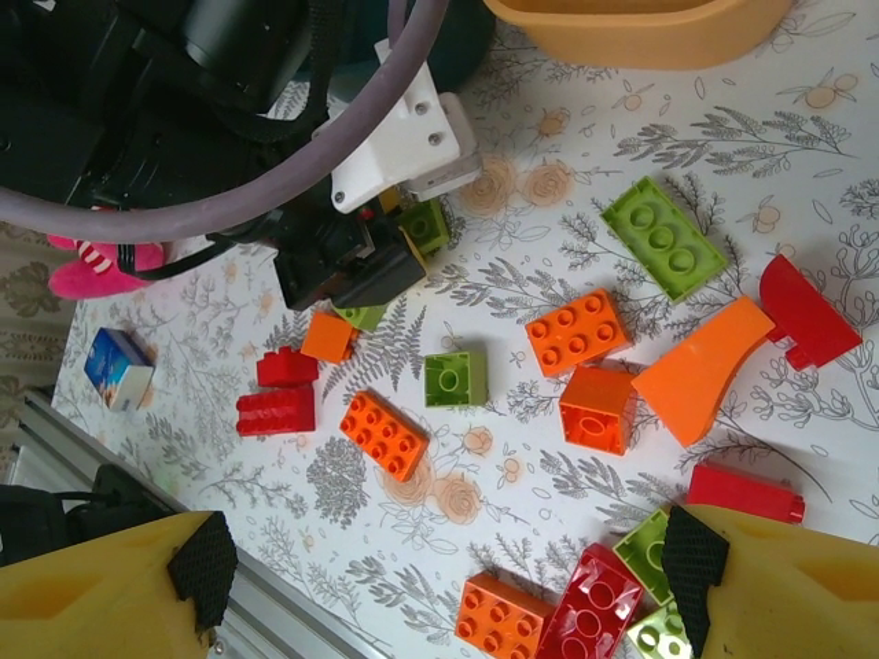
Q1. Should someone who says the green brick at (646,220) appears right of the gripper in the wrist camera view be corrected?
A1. no

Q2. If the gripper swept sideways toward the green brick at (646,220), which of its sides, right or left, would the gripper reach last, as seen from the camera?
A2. right

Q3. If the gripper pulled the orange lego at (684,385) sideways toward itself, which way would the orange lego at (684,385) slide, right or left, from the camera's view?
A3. left

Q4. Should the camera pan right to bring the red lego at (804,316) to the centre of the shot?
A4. yes

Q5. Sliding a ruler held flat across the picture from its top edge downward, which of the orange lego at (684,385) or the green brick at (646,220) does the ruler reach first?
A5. the green brick

